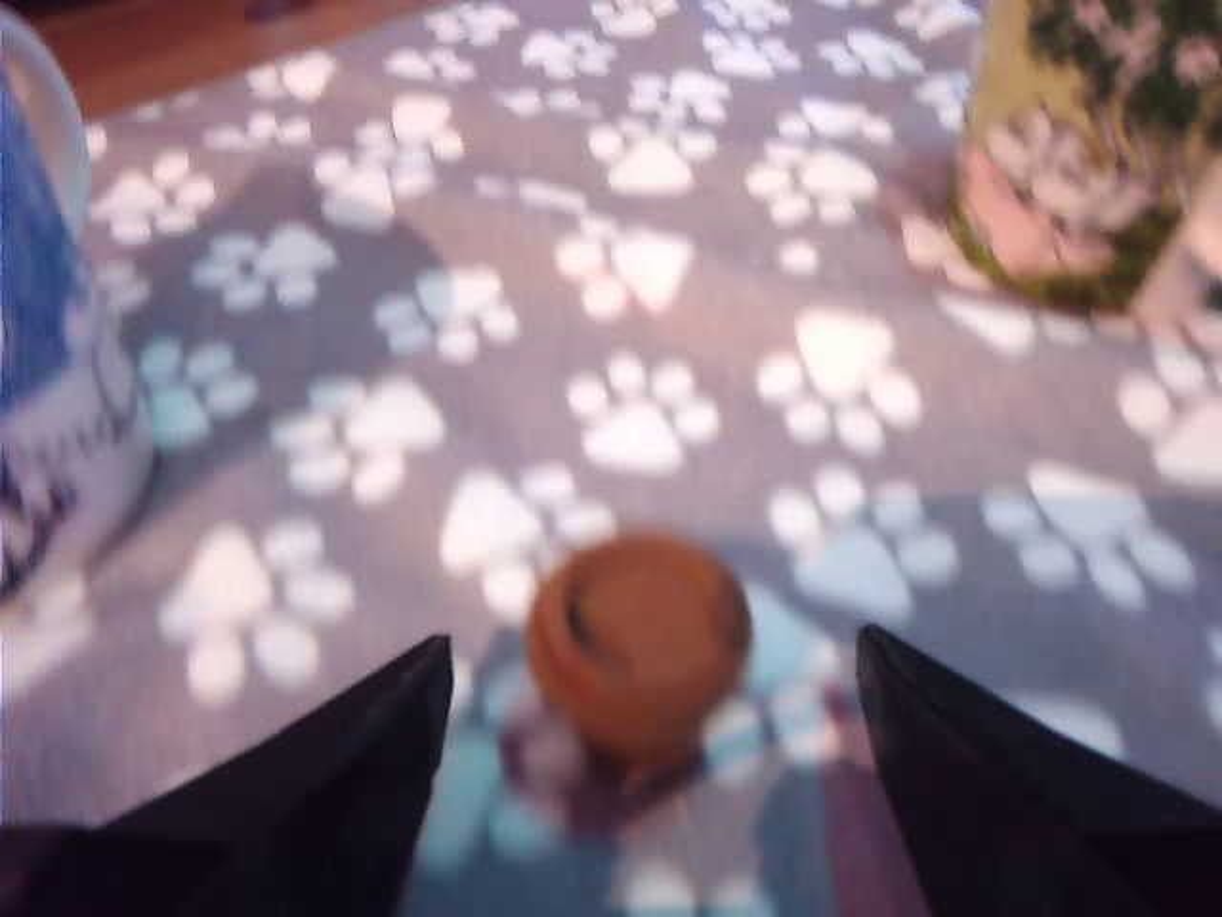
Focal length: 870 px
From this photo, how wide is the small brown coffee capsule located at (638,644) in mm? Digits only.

27

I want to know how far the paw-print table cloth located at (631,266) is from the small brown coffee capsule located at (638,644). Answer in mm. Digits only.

108

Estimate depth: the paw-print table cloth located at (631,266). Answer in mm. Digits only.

195

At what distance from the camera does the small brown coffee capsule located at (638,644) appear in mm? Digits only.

110

